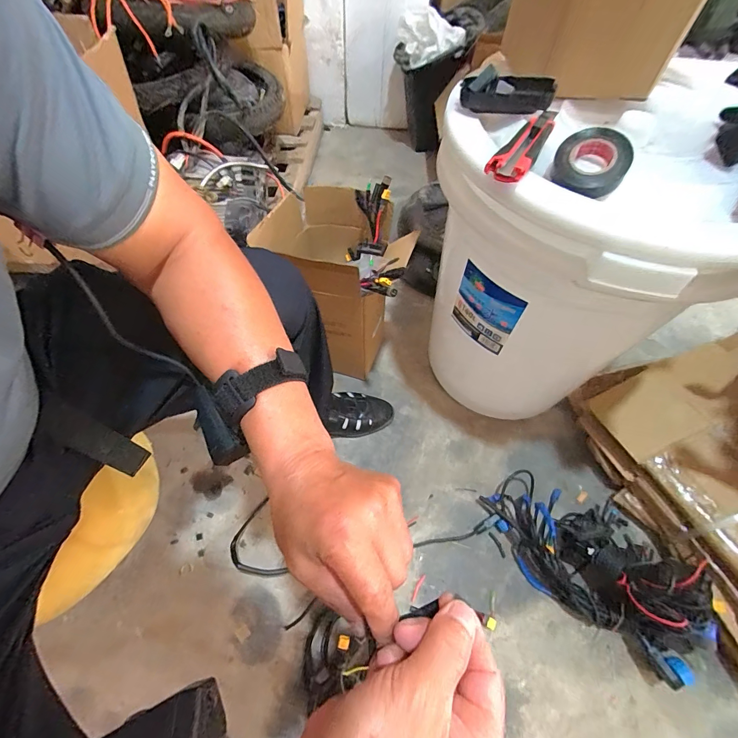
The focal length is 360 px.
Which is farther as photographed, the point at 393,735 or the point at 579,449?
the point at 579,449

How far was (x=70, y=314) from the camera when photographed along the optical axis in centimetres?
34.0

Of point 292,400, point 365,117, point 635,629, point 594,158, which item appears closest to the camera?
point 292,400

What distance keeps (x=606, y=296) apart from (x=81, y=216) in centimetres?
48.3

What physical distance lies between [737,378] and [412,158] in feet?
4.066

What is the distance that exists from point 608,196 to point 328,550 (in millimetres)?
427

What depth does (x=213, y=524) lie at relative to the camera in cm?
68.7

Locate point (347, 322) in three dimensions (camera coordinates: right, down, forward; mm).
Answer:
(-42, -91, 697)

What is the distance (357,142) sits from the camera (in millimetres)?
1475

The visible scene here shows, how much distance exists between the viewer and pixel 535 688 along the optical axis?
568 millimetres

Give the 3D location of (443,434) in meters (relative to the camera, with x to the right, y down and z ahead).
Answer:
(0.165, 0.146, 0.791)

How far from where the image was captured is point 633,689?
573mm

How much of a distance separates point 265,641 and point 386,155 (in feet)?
5.075

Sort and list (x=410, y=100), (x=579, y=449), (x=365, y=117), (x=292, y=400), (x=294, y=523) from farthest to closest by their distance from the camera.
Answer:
(x=365, y=117) → (x=410, y=100) → (x=579, y=449) → (x=292, y=400) → (x=294, y=523)

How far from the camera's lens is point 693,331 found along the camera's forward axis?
3.143ft

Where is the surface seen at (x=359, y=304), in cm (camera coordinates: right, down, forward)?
(-1.8, -11.6, 64.1)

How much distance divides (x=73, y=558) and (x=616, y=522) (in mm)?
879

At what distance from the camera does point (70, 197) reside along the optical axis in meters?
0.213

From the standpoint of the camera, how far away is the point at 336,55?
1.299 meters

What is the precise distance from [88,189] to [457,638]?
0.337 metres

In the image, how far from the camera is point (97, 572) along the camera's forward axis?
46.1 centimetres

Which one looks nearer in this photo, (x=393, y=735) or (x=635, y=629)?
(x=393, y=735)

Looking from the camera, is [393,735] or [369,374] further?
[369,374]
